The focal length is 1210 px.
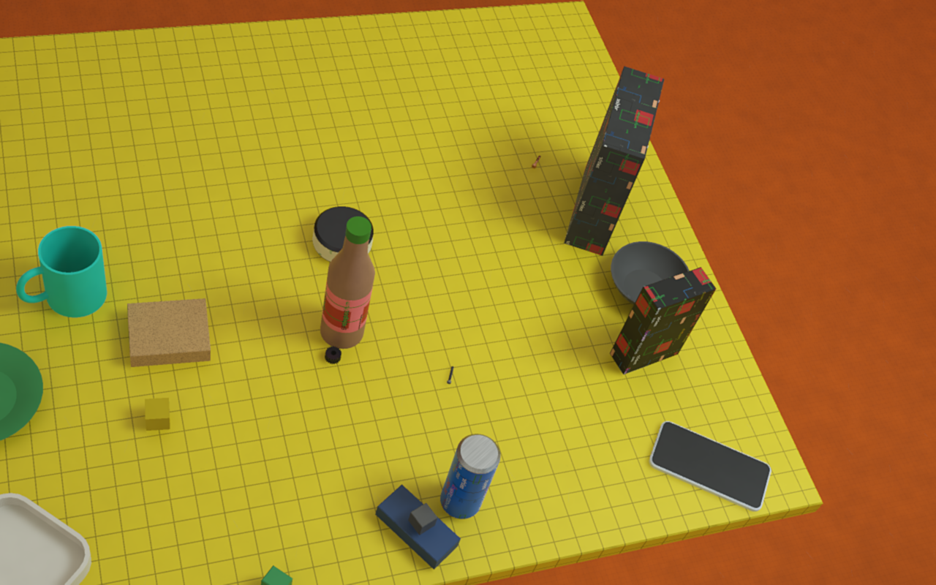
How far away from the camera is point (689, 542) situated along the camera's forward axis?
2499 mm

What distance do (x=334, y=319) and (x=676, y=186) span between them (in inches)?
66.44

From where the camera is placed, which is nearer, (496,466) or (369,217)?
(496,466)

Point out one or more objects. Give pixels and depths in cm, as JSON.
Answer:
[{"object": "block", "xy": [424, 543], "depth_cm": 146.3}, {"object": "box", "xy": [662, 319], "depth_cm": 159.4}]

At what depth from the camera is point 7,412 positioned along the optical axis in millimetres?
1491

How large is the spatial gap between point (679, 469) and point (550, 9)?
900mm

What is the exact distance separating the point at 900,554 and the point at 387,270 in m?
1.463

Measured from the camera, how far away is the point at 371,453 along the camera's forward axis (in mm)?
1551

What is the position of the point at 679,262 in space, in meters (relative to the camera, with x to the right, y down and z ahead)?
(0.313, -0.045, 1.785)

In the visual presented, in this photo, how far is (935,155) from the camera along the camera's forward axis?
3.321 metres

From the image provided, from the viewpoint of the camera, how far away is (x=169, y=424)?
1.510m

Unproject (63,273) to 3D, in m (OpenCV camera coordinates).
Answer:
(-0.508, -0.024, 1.512)

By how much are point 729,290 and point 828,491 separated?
54.4 centimetres

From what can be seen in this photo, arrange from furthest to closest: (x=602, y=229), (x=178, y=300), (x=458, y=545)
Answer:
(x=602, y=229)
(x=178, y=300)
(x=458, y=545)

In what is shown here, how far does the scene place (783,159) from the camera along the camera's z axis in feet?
10.520

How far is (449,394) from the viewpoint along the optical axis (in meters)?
1.622

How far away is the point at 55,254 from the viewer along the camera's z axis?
1581mm

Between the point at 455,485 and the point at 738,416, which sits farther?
the point at 738,416
